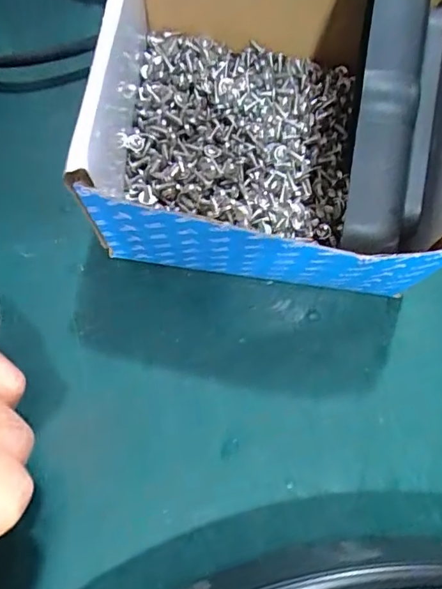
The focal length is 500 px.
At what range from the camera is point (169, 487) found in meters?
0.201

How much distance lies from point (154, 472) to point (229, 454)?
0.031m

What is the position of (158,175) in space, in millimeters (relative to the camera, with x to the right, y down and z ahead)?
(-26, -49, 205)

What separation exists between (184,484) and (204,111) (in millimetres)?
155

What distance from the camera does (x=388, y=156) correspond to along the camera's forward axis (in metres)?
0.166

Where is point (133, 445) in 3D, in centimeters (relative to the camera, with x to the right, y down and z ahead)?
(-3.5, 6.1, 20.6)

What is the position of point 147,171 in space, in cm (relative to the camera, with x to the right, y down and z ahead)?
(-3.1, -5.1, 20.5)

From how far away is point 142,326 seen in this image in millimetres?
214

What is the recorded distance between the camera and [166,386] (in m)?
0.209

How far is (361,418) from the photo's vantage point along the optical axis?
20.8 centimetres

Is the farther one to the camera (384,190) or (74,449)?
(74,449)

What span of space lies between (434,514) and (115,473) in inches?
4.97

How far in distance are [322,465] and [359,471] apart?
0.015m

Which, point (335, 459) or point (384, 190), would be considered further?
point (335, 459)

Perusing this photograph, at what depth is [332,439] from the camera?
8.03 inches

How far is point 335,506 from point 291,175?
5.34 inches

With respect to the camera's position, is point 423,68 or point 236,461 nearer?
point 423,68

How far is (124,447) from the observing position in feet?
0.674

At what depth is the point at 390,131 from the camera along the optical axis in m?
0.165

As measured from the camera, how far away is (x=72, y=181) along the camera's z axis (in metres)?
0.152

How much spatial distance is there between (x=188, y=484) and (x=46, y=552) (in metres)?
0.058
